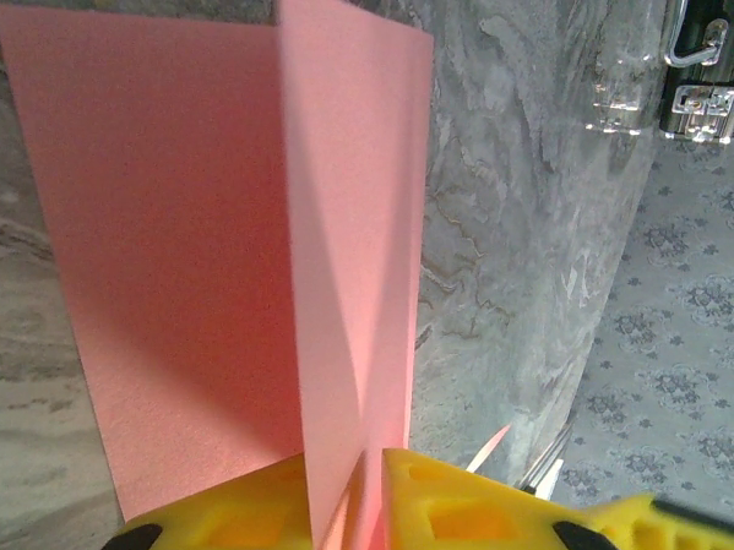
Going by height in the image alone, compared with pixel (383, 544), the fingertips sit higher.
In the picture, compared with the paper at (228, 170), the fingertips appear lower.
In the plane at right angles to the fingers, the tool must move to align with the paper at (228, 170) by 2.3 cm left and 5.5 cm up.
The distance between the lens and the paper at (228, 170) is 8.5 cm.
